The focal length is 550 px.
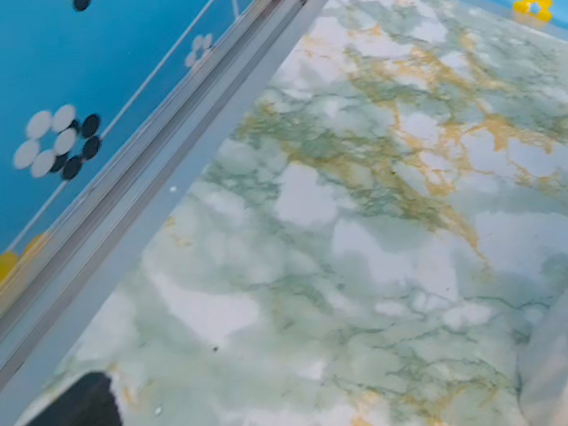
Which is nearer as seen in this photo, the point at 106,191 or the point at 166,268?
the point at 166,268

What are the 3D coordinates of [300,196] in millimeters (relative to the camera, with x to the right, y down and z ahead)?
(14, -13, 376)

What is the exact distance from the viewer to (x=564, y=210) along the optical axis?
362 mm

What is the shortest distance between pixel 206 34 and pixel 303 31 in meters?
0.088

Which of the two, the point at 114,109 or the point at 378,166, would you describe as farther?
the point at 114,109

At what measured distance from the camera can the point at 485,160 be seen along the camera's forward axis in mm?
383

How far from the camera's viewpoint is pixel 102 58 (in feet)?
1.244

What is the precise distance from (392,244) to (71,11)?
0.784ft

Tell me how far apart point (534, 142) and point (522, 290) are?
11.2 cm

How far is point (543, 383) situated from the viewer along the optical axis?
0.907 ft

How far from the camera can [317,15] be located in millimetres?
457

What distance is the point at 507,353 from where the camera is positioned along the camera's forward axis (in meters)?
0.324

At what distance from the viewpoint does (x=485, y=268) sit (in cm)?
34.7

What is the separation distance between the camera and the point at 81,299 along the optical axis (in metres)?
0.360

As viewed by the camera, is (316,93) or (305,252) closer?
(305,252)

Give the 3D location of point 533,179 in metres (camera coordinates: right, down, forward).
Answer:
(0.180, -0.022, 0.374)

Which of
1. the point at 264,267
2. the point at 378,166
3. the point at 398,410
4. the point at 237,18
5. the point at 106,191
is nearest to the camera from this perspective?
the point at 398,410

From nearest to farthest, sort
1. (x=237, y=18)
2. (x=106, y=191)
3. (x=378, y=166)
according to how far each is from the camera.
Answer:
(x=378, y=166)
(x=106, y=191)
(x=237, y=18)

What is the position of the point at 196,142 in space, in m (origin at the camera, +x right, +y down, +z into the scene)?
(-0.060, -0.051, 0.411)

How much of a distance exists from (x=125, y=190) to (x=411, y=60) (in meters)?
0.235

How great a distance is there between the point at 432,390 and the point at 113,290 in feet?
0.624

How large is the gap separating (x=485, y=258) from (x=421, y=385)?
0.281 feet

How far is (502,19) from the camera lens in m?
0.447
